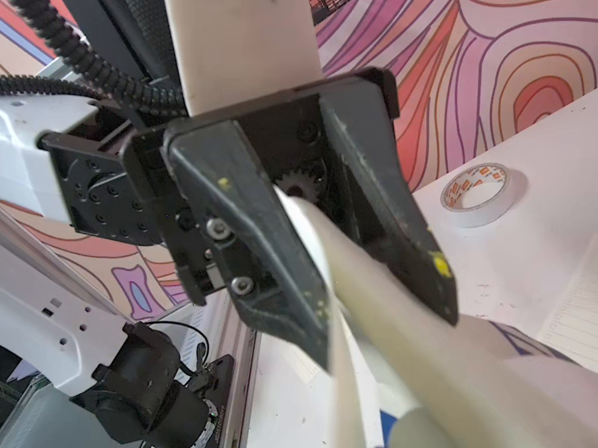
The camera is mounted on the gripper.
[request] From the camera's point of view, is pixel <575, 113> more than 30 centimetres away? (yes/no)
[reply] yes
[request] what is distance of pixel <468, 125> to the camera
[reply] 61.1 centimetres
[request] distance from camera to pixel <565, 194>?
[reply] 40.5 centimetres
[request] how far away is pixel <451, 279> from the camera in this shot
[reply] 9.6 centimetres
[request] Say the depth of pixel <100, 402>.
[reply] 41.0 centimetres
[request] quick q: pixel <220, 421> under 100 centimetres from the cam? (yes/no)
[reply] yes
